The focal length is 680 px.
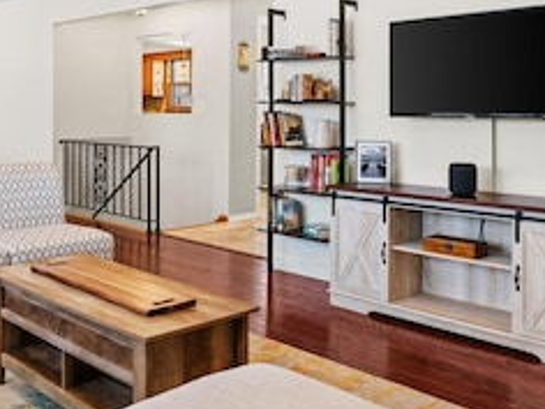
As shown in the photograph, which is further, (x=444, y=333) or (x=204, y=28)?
(x=204, y=28)

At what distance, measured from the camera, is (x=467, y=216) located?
413 cm

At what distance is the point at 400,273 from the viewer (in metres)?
4.22

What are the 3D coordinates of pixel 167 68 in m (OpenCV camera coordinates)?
(-1.25, -1.61, 7.82)

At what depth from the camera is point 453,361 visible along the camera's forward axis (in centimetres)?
359

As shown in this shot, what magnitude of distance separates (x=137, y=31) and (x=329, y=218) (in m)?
4.06

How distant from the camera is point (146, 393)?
7.61 ft

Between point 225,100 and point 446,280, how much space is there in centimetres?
354

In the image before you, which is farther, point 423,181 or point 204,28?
point 204,28

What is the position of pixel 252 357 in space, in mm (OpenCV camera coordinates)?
(-120, 720, 3496)

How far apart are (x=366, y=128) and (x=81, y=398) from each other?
2747 millimetres

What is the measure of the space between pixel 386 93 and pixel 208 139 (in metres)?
3.16

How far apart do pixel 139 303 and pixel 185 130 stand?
5.19m

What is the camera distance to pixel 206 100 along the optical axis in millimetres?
7302

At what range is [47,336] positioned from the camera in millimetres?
2710

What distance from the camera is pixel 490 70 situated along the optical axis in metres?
3.93

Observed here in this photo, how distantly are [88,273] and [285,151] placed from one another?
2558 millimetres

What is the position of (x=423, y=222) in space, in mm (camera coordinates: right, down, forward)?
(879, 82, 4356)

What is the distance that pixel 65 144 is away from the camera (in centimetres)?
748

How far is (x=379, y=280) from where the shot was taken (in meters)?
4.16
